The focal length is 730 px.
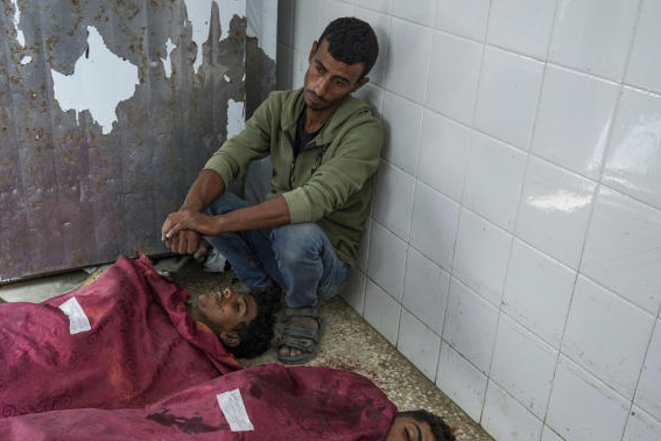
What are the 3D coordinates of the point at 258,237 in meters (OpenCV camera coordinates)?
(-0.26, 0.06, 2.56)

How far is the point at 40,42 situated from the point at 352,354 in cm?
145

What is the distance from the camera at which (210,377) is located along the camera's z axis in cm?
207

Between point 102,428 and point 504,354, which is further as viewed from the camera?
point 504,354

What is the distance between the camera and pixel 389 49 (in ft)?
7.52

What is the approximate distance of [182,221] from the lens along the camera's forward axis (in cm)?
230

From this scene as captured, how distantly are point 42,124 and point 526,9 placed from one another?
1.54m

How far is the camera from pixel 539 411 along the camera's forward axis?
197 cm

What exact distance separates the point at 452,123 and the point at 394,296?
26.5 inches

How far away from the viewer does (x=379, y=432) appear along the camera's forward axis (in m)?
1.75

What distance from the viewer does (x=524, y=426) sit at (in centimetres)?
203

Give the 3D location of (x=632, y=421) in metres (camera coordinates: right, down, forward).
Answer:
(0.67, 0.45, 1.71)

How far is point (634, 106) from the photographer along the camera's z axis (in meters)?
1.59

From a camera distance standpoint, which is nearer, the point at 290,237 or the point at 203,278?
the point at 290,237

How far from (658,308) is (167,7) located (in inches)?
68.4

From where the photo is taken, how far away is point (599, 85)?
166 centimetres

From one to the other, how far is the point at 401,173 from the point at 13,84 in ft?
4.20

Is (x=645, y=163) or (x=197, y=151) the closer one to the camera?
(x=645, y=163)

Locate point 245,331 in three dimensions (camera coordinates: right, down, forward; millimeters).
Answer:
(-270, 353, 2279)

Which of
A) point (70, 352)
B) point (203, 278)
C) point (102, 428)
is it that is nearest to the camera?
point (102, 428)

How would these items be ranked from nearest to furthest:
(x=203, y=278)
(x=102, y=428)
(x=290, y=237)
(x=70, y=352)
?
(x=102, y=428)
(x=70, y=352)
(x=290, y=237)
(x=203, y=278)

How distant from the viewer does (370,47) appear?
2202mm

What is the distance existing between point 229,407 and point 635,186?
101cm
